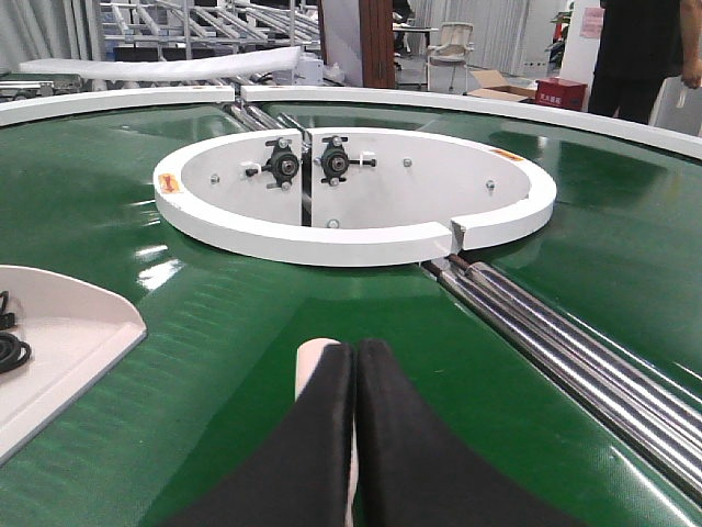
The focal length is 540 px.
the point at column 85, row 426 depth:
40.2 centimeters.
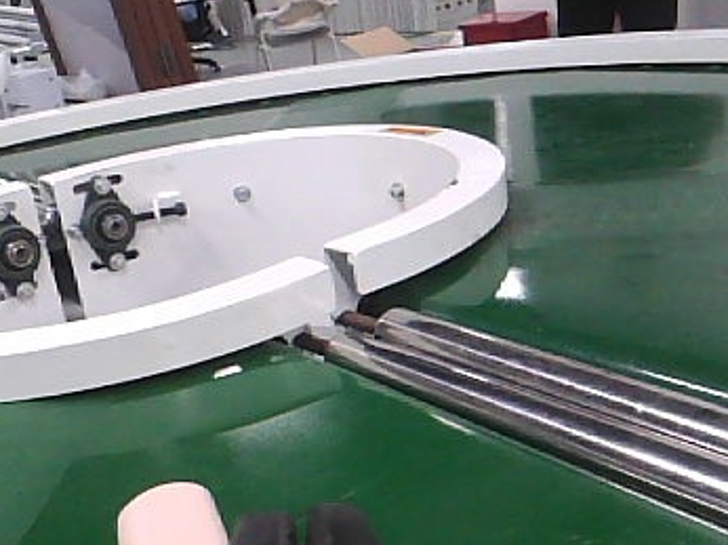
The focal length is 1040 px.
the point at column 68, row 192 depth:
114.1 centimeters.
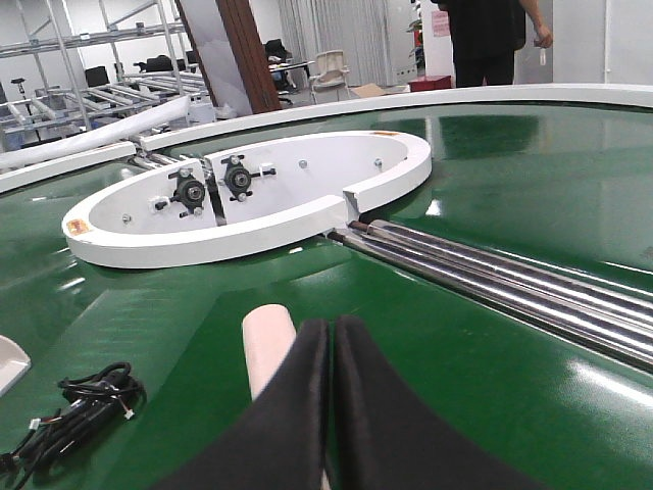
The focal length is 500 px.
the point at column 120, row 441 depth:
37.0 centimeters.
